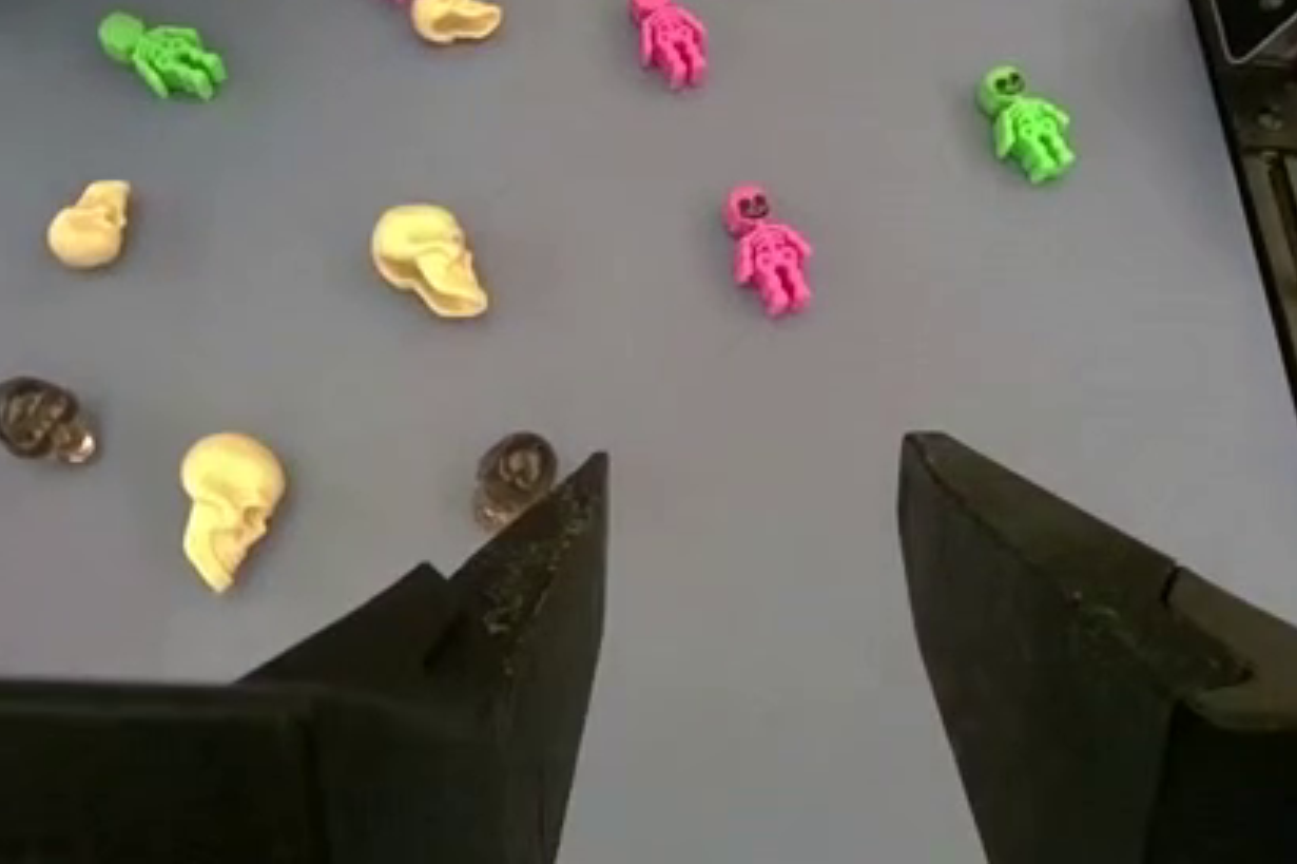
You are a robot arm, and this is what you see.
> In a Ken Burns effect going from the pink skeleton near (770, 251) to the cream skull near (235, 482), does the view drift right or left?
Left.
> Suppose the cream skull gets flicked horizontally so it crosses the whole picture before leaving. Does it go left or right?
Right.
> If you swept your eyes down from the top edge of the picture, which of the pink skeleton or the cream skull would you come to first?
The pink skeleton.
